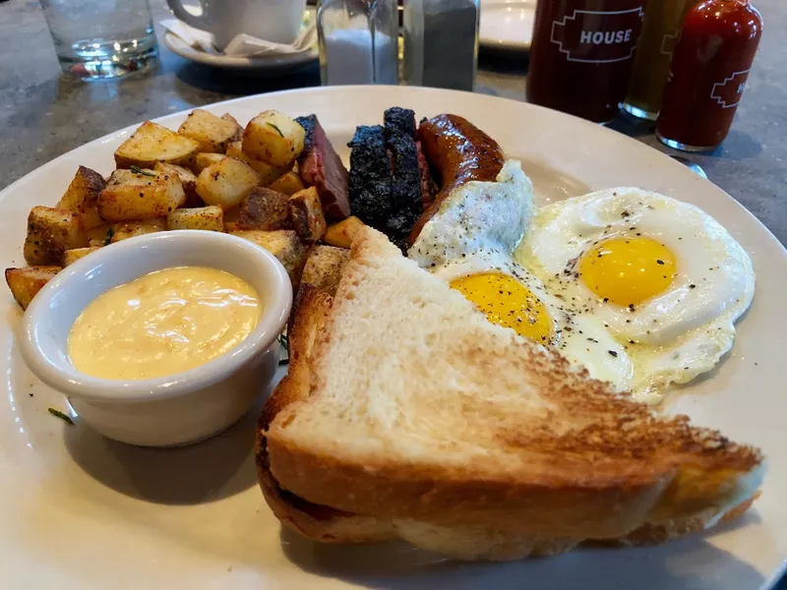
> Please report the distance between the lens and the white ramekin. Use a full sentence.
The white ramekin sits 8.9 inches from the camera.
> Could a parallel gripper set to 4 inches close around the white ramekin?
yes
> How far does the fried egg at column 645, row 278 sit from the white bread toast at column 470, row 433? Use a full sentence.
The Euclidean distance from the white bread toast at column 470, row 433 to the fried egg at column 645, row 278 measures 4.1 inches.
